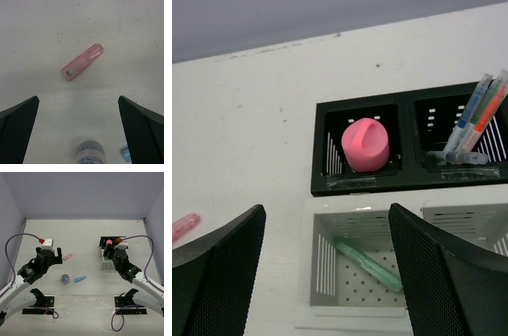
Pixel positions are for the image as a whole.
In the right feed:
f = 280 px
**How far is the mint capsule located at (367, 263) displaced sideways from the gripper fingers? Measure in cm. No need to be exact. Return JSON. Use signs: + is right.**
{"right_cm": 4}

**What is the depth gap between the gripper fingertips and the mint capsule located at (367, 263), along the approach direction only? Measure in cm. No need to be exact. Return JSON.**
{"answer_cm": 4}

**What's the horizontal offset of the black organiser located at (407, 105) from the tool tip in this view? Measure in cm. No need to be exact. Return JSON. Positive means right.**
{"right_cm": 8}

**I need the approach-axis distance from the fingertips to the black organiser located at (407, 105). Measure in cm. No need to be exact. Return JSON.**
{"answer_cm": 14}

